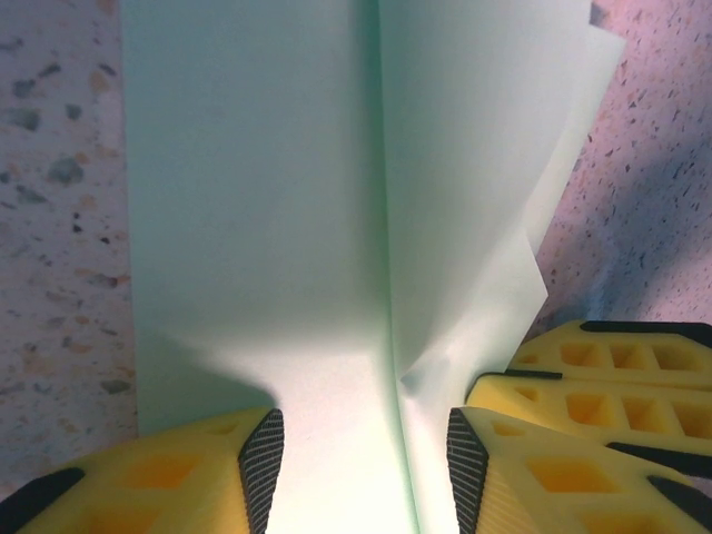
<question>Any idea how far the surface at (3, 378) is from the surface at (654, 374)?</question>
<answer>13.9 cm.</answer>
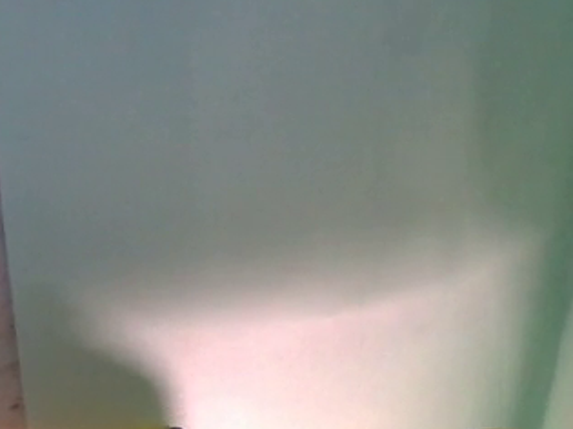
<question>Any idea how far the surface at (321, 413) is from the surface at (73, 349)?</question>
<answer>4.3 cm.</answer>
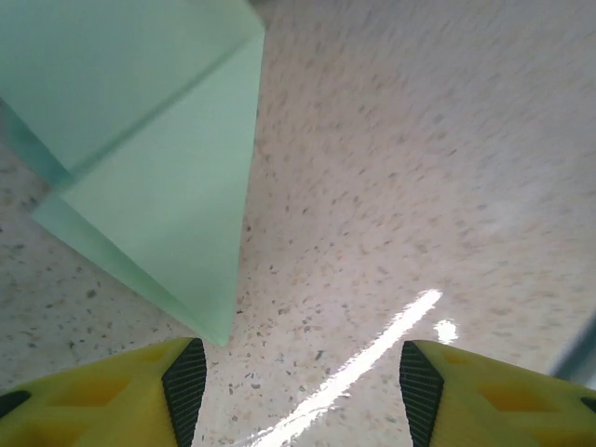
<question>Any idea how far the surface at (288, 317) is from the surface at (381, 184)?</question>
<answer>8.6 cm.</answer>
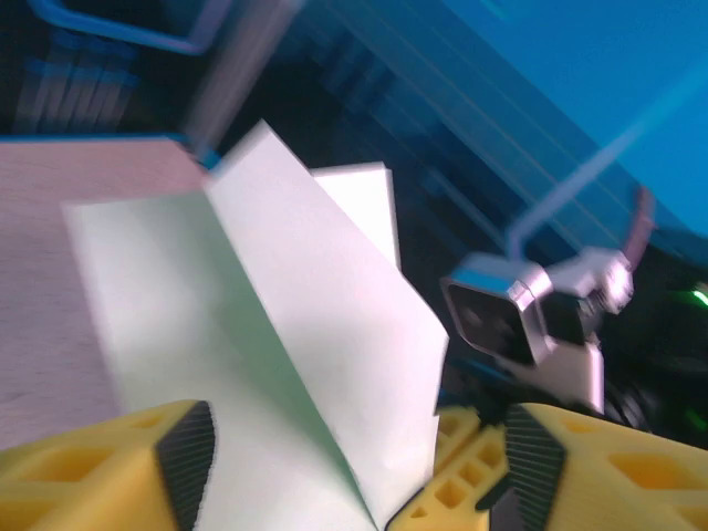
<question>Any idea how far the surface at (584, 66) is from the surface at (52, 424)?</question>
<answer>66.7 cm.</answer>
